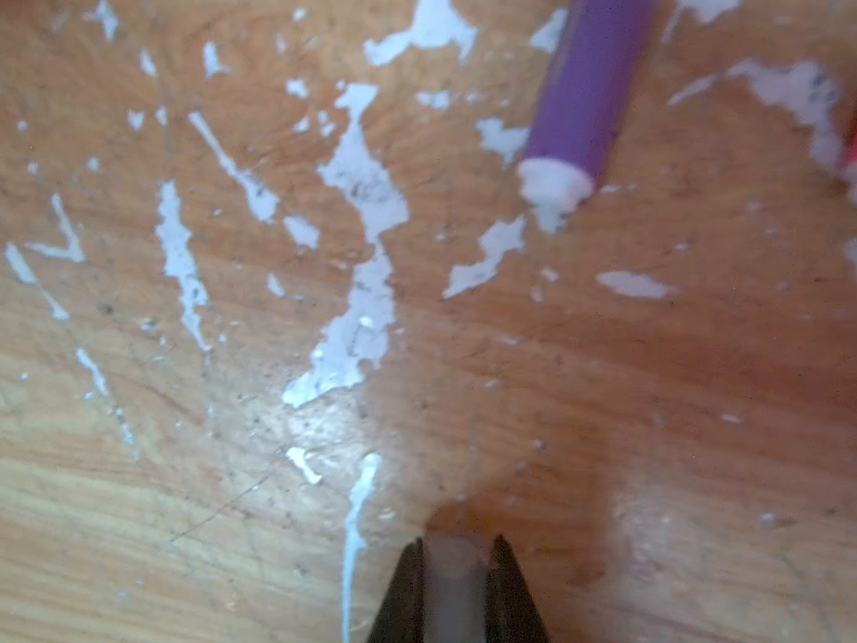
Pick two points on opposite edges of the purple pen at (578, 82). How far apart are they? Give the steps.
Physical size: about 1.6 cm
Endpoints: (548, 72), (628, 99)
Apparent size = sqrt((628 - 548)^2 + (99 - 72)^2) = 84 px
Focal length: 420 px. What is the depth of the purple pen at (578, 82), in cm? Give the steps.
Distance = focal length * physical size / apparent size = 420 * 1.6 / 84 = 8.0 cm
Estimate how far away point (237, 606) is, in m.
0.106
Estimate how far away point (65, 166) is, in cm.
10.1
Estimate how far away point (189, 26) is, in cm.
9.5
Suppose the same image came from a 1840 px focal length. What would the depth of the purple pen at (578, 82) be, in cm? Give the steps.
Distance = focal length * physical size / apparent size = 1840 * 1.6 / 84 = 35.0 cm
